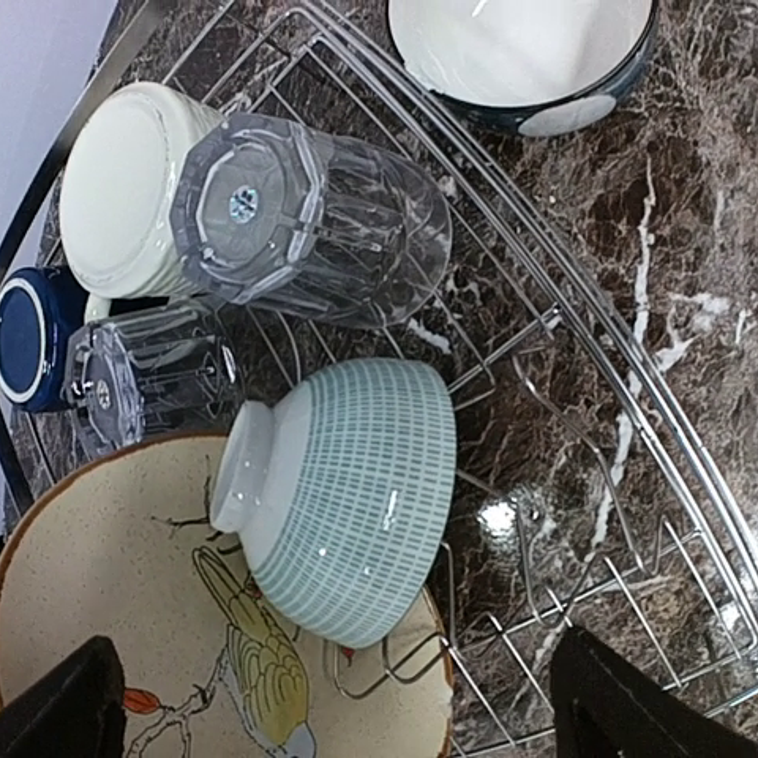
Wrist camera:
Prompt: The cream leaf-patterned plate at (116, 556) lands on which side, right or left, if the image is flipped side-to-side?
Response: right

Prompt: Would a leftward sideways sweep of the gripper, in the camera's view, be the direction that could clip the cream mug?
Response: yes

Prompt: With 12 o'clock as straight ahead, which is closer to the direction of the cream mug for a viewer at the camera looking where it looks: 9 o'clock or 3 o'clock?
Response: 9 o'clock

